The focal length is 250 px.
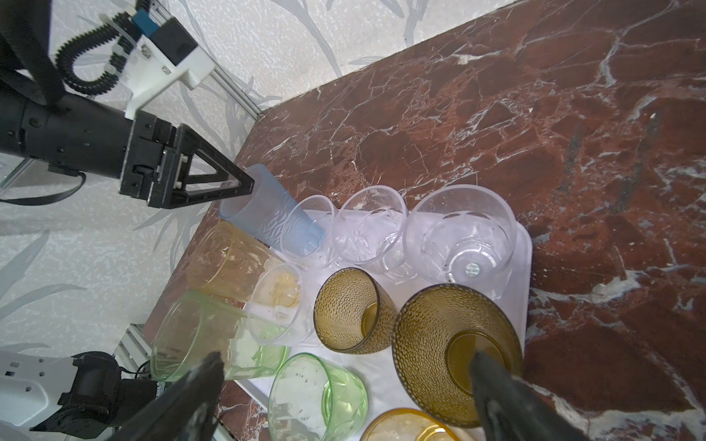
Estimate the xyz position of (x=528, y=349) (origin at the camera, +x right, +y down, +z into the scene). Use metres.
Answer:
(0.158, 0.102, 0.212)

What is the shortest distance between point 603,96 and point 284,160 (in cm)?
55.0

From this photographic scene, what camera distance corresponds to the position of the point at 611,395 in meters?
0.177

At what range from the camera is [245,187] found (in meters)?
0.253

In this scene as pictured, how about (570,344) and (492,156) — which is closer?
(570,344)

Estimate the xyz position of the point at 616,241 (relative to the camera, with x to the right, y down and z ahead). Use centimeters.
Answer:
(23.4, 1.5, 21.3)

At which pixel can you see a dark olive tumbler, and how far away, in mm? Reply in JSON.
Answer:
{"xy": [439, 335], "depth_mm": 227}

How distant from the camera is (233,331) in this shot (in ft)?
0.910

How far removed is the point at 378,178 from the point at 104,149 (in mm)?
322

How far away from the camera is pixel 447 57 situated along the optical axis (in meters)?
0.445

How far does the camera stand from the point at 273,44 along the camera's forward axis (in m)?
0.676

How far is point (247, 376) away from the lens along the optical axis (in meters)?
0.310

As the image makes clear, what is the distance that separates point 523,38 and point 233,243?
0.488 metres

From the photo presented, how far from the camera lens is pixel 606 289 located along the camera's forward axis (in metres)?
0.203

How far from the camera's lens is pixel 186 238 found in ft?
2.542

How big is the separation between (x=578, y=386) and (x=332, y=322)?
0.671ft

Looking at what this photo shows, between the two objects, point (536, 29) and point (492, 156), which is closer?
point (492, 156)

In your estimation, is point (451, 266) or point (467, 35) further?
point (467, 35)
